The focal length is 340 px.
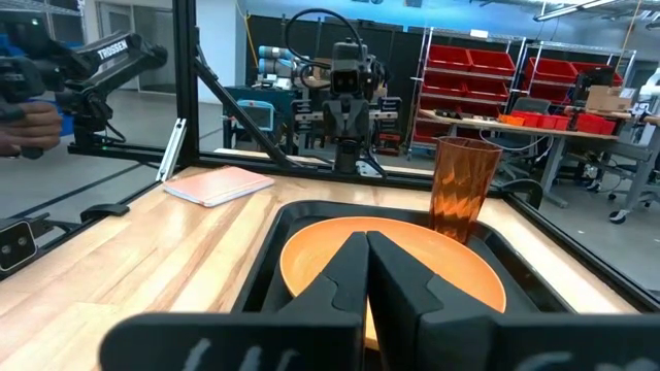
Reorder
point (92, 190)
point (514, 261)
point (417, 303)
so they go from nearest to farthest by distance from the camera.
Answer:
1. point (417, 303)
2. point (514, 261)
3. point (92, 190)

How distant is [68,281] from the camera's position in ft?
1.152

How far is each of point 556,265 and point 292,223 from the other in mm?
399

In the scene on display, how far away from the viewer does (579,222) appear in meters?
3.037

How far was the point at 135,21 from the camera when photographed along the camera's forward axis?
4611mm

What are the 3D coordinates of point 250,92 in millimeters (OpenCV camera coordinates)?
(-628, -727, 2558)

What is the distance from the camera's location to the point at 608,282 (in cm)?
44.4

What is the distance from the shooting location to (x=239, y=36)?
4.672 meters

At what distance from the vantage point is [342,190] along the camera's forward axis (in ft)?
2.303

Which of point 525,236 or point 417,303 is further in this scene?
point 525,236

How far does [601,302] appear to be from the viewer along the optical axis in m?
0.410

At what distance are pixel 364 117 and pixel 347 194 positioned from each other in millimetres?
186

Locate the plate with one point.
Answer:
[433, 262]

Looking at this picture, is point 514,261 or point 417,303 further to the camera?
point 514,261

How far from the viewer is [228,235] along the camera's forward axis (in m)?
0.478

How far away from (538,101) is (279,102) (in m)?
2.578

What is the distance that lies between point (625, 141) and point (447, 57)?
1852mm

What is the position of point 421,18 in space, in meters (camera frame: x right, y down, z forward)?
(1.194, -2.259, 4.435)
